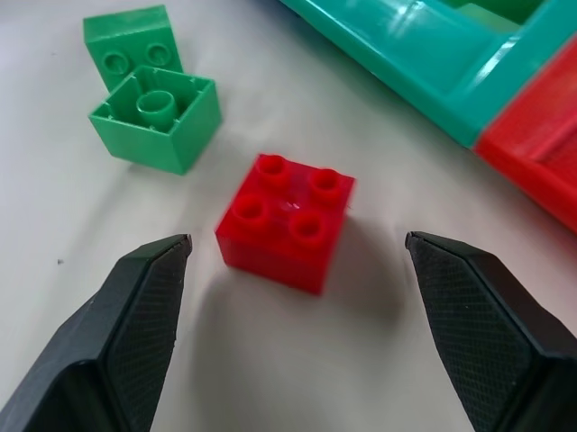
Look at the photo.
1. Depth to pixel <438, 356>, please.
~3.5 in
2. Can you tell how far the red block at <286, 220> is from the camera?
~3.8 in
3. I want to know how far pixel <364, 283> is from the camera.
~4.1 in
4. Is pixel <517, 147> nearer than 6 in to the camera or not? Return a boolean.
true
5. For this image, determine the depth of pixel <208, 114>.
~5.1 in
